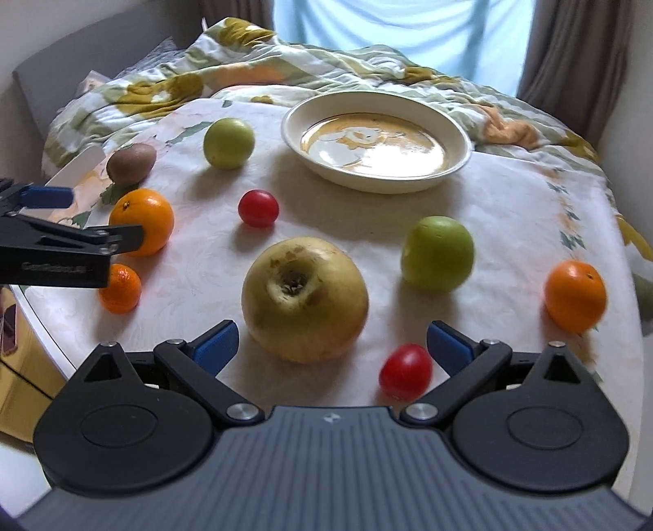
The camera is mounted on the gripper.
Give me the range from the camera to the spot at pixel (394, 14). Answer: Roughly 1.116 m from the viewpoint.
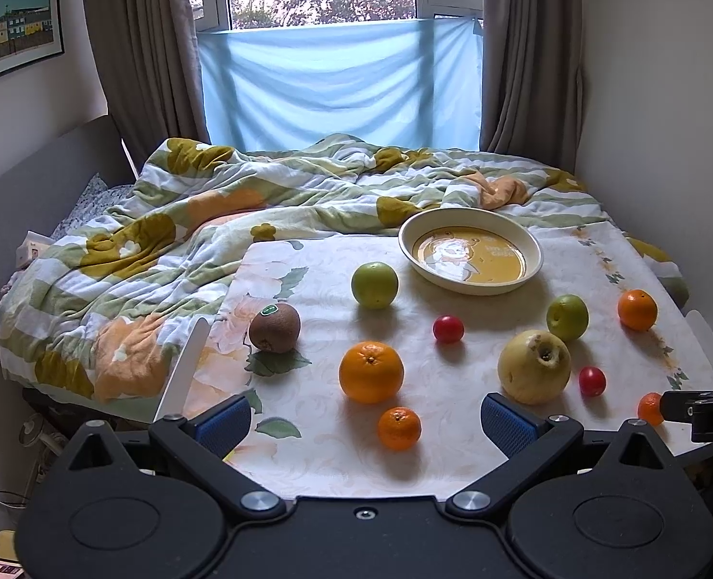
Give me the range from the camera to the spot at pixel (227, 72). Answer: Roughly 1.375 m from the viewpoint.
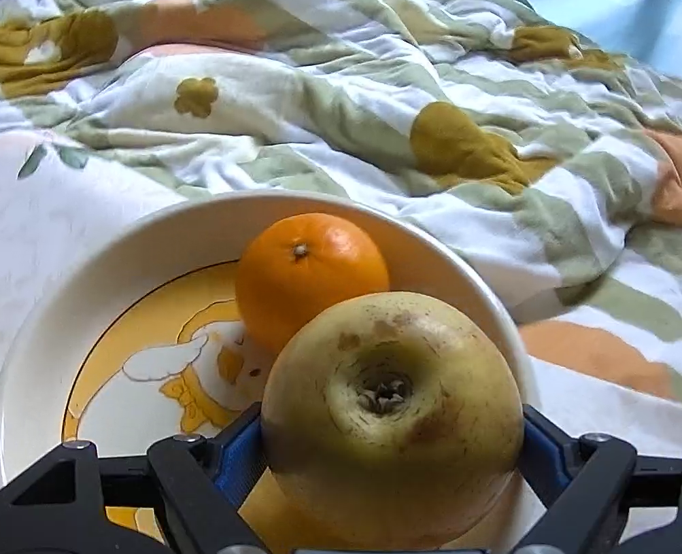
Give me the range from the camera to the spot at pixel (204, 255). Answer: Roughly 0.225 m from the viewpoint.
